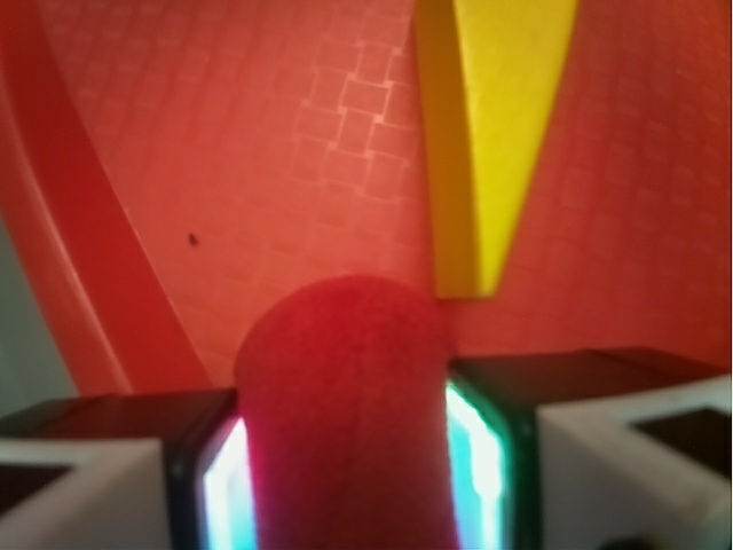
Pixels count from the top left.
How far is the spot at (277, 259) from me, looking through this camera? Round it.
9 cm
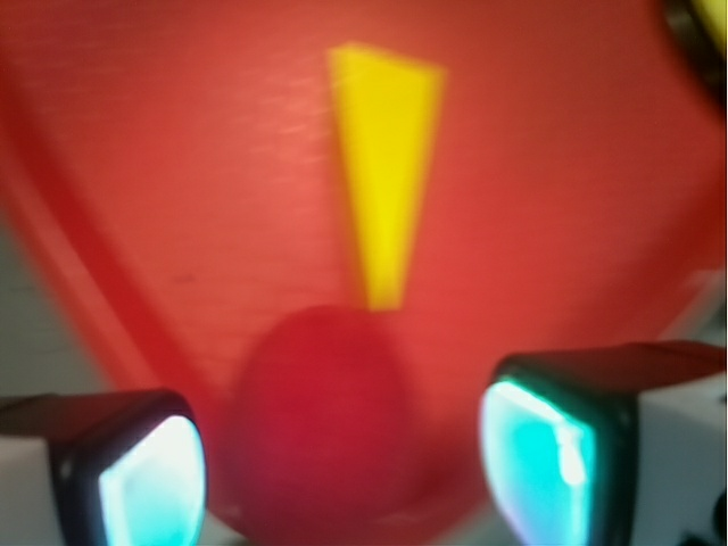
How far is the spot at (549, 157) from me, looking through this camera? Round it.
12 cm
